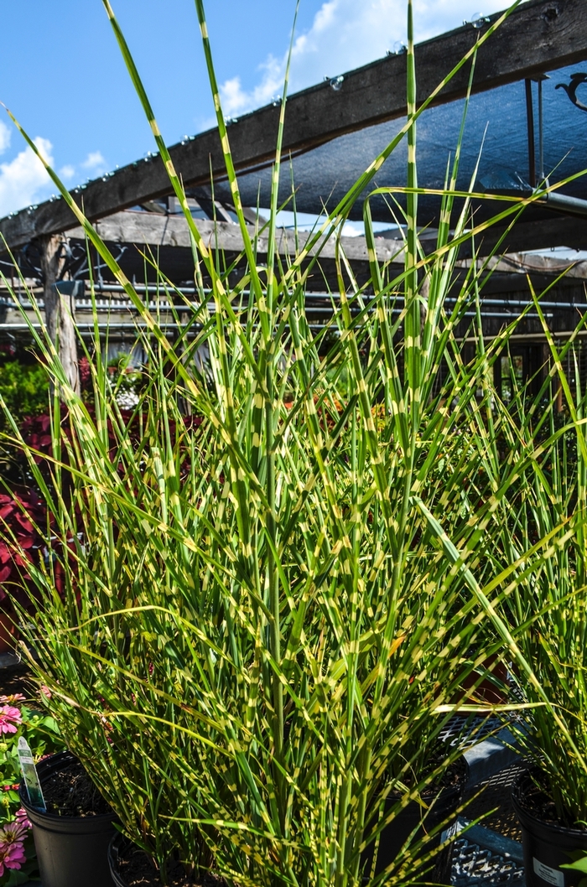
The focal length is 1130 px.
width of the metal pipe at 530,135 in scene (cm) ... 3
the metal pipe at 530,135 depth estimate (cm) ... 489
